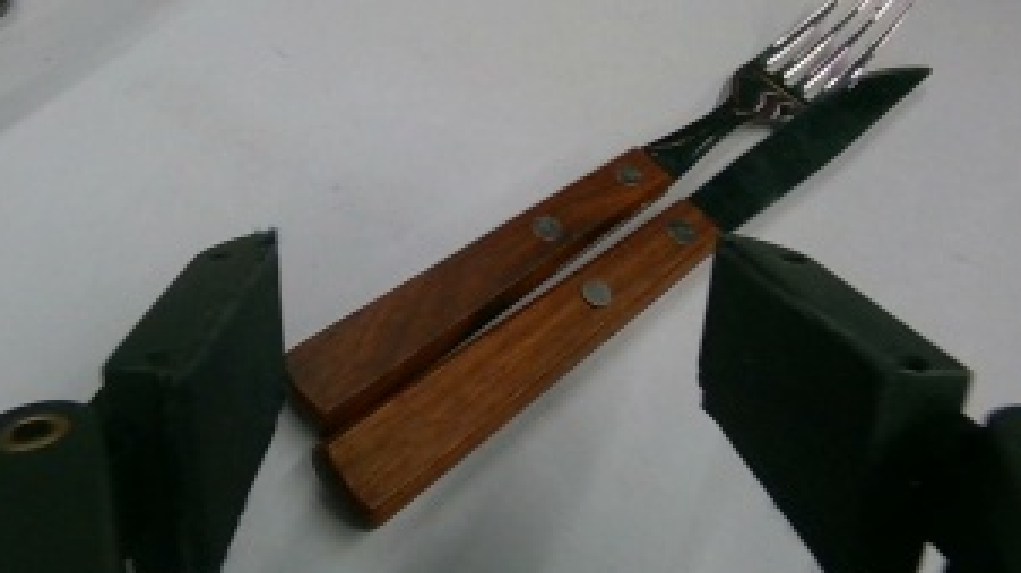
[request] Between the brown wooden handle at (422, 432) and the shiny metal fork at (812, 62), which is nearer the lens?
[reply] Closer: the brown wooden handle
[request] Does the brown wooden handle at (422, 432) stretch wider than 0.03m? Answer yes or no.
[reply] No
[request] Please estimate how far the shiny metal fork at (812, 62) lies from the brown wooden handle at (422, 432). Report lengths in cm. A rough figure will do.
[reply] My estimate is 17cm.
